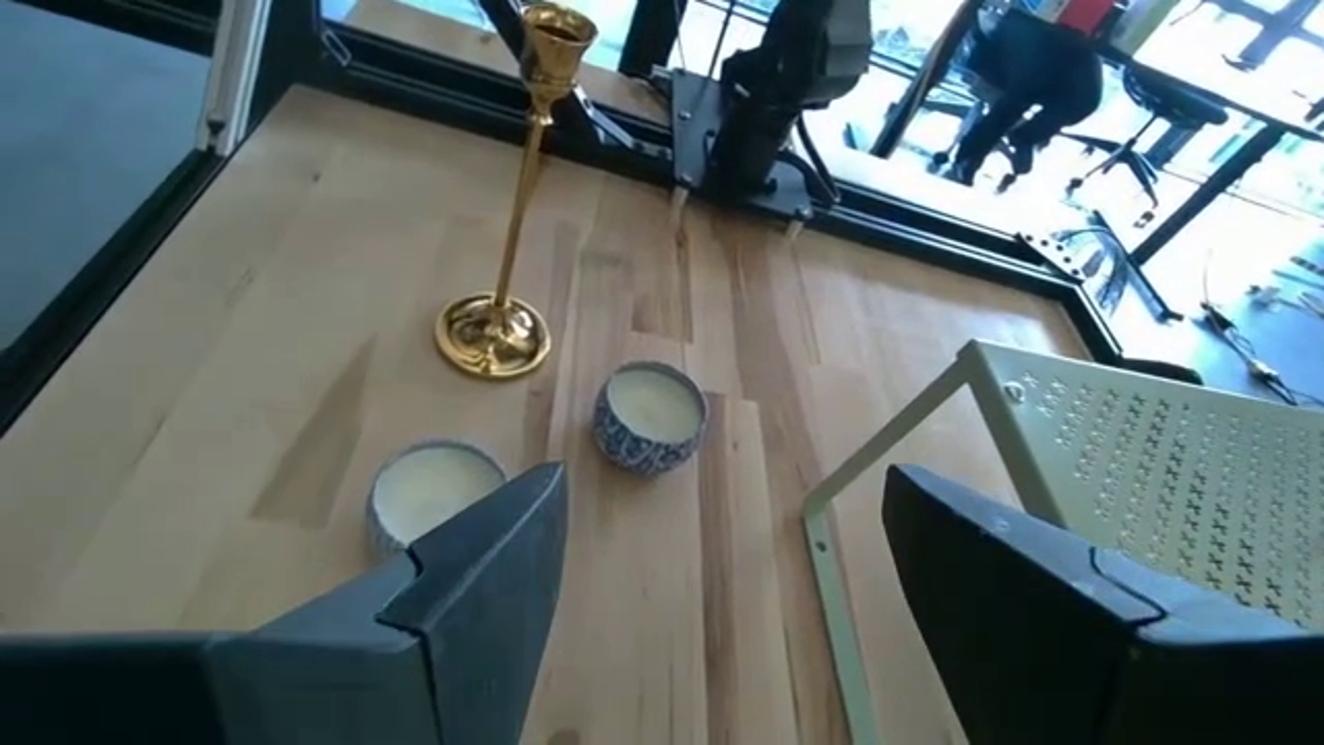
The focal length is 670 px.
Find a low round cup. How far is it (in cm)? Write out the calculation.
Location: (646, 448)
Endpoints: (596, 400), (702, 435)
Span in the image = sqrt((702 - 596)^2 + (435 - 400)^2) = 112 px
Actual span ≈ 6.0 cm
Depth = focal length * actual span / span in the image = 670 * 6.0 / 112 = 35.9 cm
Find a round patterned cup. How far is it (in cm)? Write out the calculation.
Location: (443, 474)
Endpoints: (366, 522), (480, 451)
Span in the image = sqrt((480 - 366)^2 + (522 - 451)^2) = 134 px
Actual span ≈ 5.7 cm
Depth = focal length * actual span / span in the image = 670 * 5.7 / 134 = 28.5 cm
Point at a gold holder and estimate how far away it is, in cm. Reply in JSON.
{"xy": [493, 338], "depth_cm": 38.6}
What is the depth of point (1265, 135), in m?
2.525
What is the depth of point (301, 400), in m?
0.335
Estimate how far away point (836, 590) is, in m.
0.367
